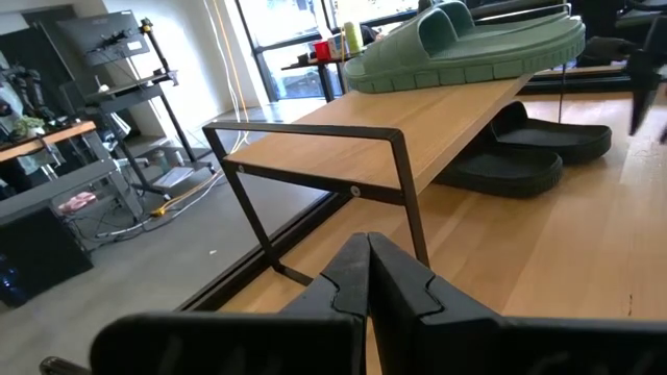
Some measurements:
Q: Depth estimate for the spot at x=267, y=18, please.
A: Roughly 3.96 meters from the viewpoint.
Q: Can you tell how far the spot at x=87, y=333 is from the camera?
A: It's 1.72 meters away.
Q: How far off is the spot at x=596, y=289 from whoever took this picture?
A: Roughly 0.27 meters from the viewpoint.
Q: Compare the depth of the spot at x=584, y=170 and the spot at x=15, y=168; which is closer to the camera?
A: The spot at x=584, y=170 sits closer.
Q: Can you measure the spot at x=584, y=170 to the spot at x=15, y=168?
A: 3.44 meters
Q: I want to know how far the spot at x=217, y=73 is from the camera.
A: 4.20 meters or so.
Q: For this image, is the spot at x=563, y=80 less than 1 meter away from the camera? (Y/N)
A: Y
